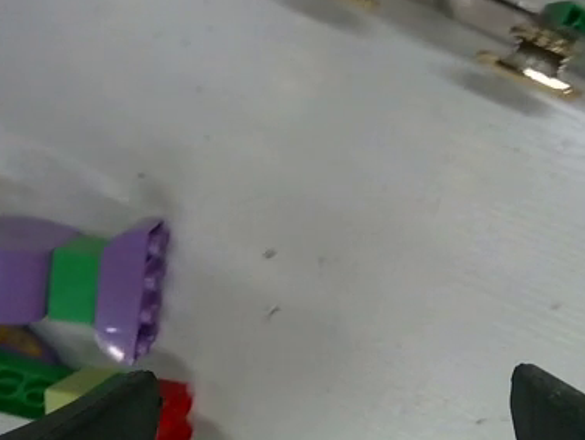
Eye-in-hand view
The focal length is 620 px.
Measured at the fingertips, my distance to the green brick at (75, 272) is 0.16 m.
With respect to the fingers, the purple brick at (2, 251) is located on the left.
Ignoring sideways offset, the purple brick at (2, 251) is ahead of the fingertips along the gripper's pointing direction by 0.09 m.
